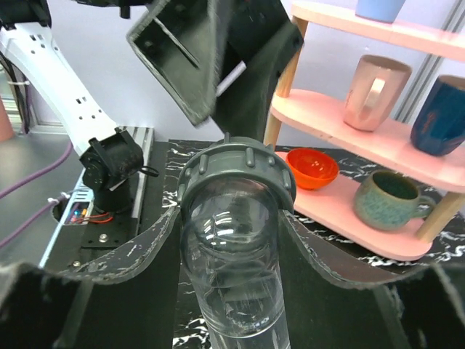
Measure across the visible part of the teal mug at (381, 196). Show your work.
Actual size: about 10.3 cm
Opposite edges: (364, 181), (409, 220)
Size in the image = sqrt((409 - 364)^2 + (220 - 181)^2) = 60 px
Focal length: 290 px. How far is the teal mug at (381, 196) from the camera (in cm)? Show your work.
Depth = focal length * actual size / size in the image = 290 * 10.3 / 60 = 49.8 cm
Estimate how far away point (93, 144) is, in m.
0.412
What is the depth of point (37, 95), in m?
0.677
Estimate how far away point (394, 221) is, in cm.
51.3
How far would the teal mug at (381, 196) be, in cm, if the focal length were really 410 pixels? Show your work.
Depth = focal length * actual size / size in the image = 410 * 10.3 / 60 = 70.4 cm
